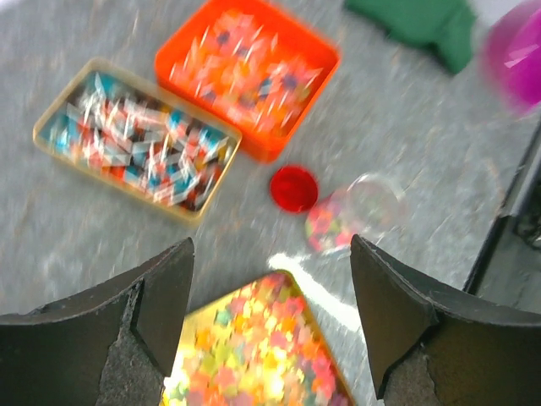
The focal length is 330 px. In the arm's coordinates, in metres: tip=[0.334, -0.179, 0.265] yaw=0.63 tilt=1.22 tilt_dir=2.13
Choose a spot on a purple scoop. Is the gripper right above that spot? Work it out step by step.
Purple scoop: pixel (511, 58)
Going straight down, the gripper lands at: (232, 289)
Error right in the picture: about 0.110 m
Error up in the picture: about 0.086 m
Picture right, in the arm's axes = (cos(yaw), sin(yaw)) = (cos(0.63), sin(0.63)) = (0.808, 0.589)
Picture up, in the arm's axes = (-sin(yaw), cos(yaw)) = (-0.589, 0.808)
Move = error right * picture right + error up * picture up = 0.110 * (0.808, 0.589) + 0.086 * (-0.589, 0.808) = (0.038, 0.134) m
New position = tip + move = (0.334, -0.179) + (0.038, 0.134) = (0.372, -0.045) m
Distance to move = sqrt(0.038^2 + 0.134^2) = 0.139 m
Lined up (within 0.02 m)? 0.139 >= 0.02, so no
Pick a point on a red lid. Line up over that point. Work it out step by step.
Red lid: pixel (293, 186)
Going straight down, the gripper lands at: (232, 289)
Error right in the picture: about 0.075 m
Error up in the picture: about 0.132 m
Picture right, in the arm's axes = (cos(yaw), sin(yaw)) = (cos(0.63), sin(0.63)) = (0.808, 0.589)
Picture up, in the arm's axes = (-sin(yaw), cos(yaw)) = (-0.589, 0.808)
Move = error right * picture right + error up * picture up = 0.075 * (0.808, 0.589) + 0.132 * (-0.589, 0.808) = (-0.017, 0.151) m
New position = tip + move = (0.334, -0.179) + (-0.017, 0.151) = (0.317, -0.028) m
Distance to move = sqrt((-0.017)^2 + 0.151^2) = 0.152 m
Lined up to begin with (within 0.02 m)? 0.152 >= 0.02, so no
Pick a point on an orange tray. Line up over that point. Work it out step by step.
Orange tray: pixel (299, 41)
Going straight down, the gripper lands at: (232, 289)
Error right in the picture: about 0.080 m
Error up in the picture: about 0.341 m
Picture right, in the arm's axes = (cos(yaw), sin(yaw)) = (cos(0.63), sin(0.63)) = (0.808, 0.589)
Picture up, in the arm's axes = (-sin(yaw), cos(yaw)) = (-0.589, 0.808)
Move = error right * picture right + error up * picture up = 0.080 * (0.808, 0.589) + 0.341 * (-0.589, 0.808) = (-0.136, 0.323) m
New position = tip + move = (0.334, -0.179) + (-0.136, 0.323) = (0.198, 0.144) m
Distance to move = sqrt((-0.136)^2 + 0.323^2) = 0.350 m
Lined up to begin with (within 0.02 m)? 0.350 >= 0.02, so no
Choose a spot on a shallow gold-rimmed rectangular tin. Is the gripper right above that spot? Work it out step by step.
Shallow gold-rimmed rectangular tin: pixel (98, 65)
Going straight down, the gripper lands at: (232, 289)
Error right in the picture: about -0.168 m
Error up in the picture: about 0.246 m
Picture right, in the arm's axes = (cos(yaw), sin(yaw)) = (cos(0.63), sin(0.63)) = (0.808, 0.589)
Picture up, in the arm's axes = (-sin(yaw), cos(yaw)) = (-0.589, 0.808)
Move = error right * picture right + error up * picture up = -0.168 * (0.808, 0.589) + 0.246 * (-0.589, 0.808) = (-0.281, 0.100) m
New position = tip + move = (0.334, -0.179) + (-0.281, 0.100) = (0.053, -0.079) m
Distance to move = sqrt((-0.281)^2 + 0.100^2) = 0.298 m
Lined up (within 0.02 m)? 0.298 >= 0.02, so no
